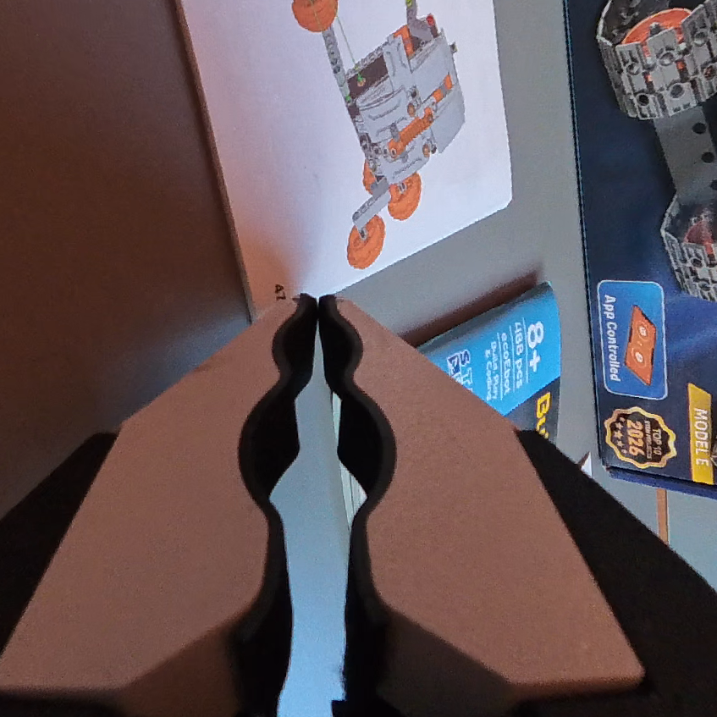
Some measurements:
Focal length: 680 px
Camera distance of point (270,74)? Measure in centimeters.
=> Depth: 14.7 cm.
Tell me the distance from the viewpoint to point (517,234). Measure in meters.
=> That's 0.246 m.
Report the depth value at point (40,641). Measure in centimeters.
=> Around 6.7 cm.
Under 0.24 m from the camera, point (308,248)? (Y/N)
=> Y
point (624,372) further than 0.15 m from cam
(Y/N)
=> Y
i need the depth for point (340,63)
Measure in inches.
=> 6.5 in from the camera.
